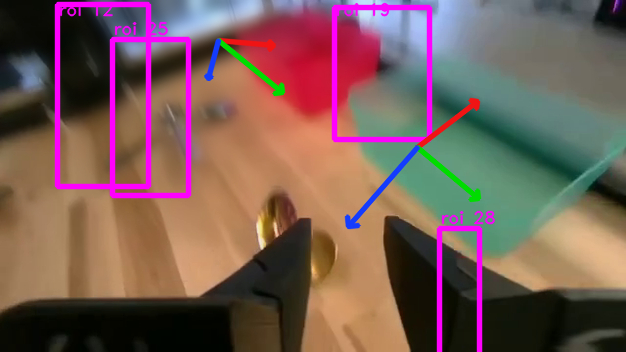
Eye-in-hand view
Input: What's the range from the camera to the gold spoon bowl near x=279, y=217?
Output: 0.261 meters.
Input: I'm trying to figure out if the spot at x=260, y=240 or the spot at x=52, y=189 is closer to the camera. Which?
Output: The spot at x=260, y=240.
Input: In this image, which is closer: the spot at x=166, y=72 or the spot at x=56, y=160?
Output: The spot at x=56, y=160.
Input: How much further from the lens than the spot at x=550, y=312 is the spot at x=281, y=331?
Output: 0.021 meters.
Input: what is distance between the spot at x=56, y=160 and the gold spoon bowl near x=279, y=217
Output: 0.343 meters.
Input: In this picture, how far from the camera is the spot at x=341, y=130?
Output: 0.368 meters.
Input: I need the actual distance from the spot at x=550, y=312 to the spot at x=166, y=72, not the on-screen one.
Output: 0.596 meters.
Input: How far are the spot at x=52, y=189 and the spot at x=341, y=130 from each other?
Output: 0.344 meters.
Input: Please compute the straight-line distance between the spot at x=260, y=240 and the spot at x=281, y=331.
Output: 0.211 meters.
